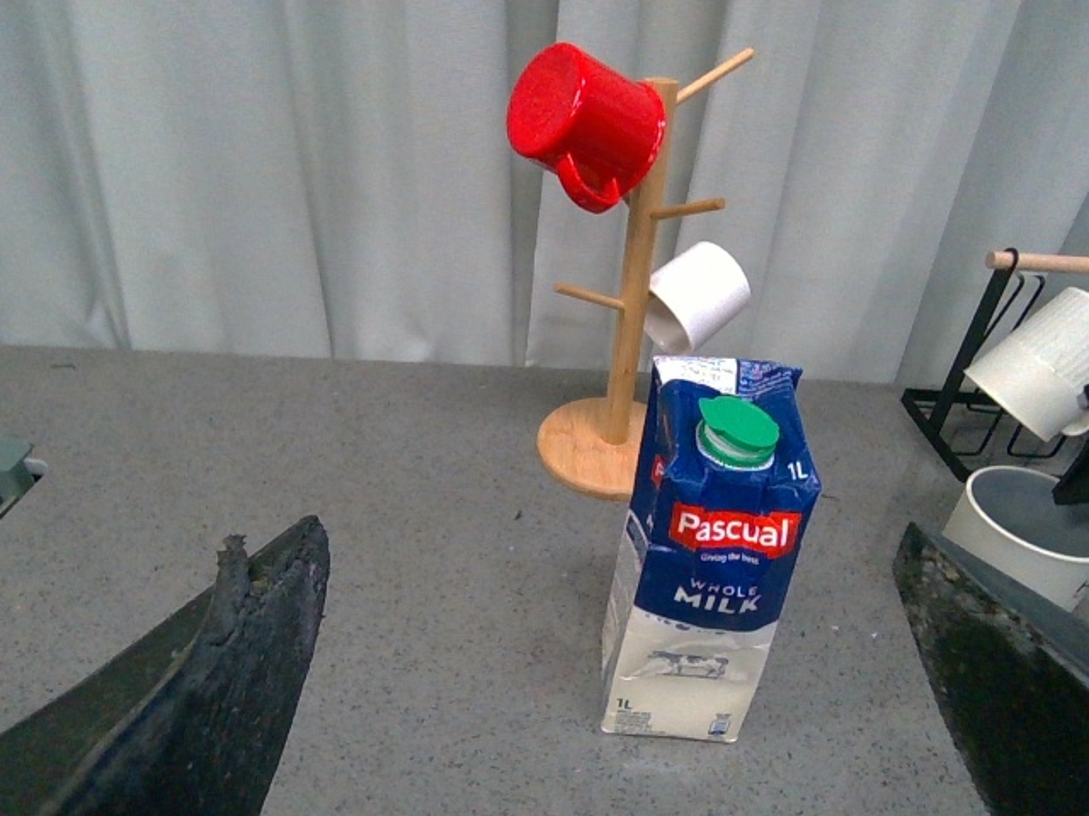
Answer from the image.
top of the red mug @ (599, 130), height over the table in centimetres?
30.3 cm
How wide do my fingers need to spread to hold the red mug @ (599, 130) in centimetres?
6.7 cm
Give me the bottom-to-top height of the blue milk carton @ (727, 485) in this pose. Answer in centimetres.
20.2 cm
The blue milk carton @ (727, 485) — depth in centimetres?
27.0 cm
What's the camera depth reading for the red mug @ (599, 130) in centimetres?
38.5 cm
